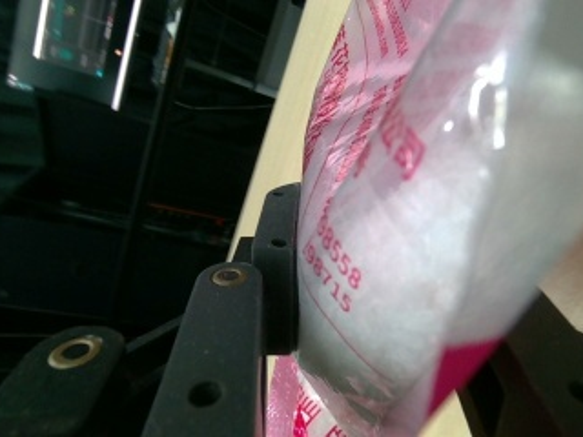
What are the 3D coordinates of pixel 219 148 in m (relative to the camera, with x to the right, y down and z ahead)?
(-0.267, -0.262, 1.503)

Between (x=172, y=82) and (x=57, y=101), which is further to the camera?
(x=57, y=101)

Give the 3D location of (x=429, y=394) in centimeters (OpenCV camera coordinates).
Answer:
(2.3, 2.9, 6.4)

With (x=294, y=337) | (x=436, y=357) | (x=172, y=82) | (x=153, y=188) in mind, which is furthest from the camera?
(x=153, y=188)

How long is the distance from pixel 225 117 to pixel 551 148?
151.9 cm

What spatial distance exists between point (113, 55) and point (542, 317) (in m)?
1.899

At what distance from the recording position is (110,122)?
1.749m

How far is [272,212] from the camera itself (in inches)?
4.06

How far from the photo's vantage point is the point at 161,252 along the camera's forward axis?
149.5 centimetres

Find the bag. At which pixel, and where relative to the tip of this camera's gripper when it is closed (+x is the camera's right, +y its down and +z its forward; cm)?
(407, 226), offset (0.0, -0.1, -5.2)

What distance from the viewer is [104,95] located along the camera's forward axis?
1.706 m

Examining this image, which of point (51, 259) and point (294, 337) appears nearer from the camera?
point (294, 337)

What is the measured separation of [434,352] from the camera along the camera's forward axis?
2.38 inches

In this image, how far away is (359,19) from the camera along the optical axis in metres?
0.098

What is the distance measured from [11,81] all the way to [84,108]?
264mm

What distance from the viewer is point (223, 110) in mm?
1487

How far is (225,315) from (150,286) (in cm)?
156.4

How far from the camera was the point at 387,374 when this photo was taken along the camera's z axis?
0.067 m
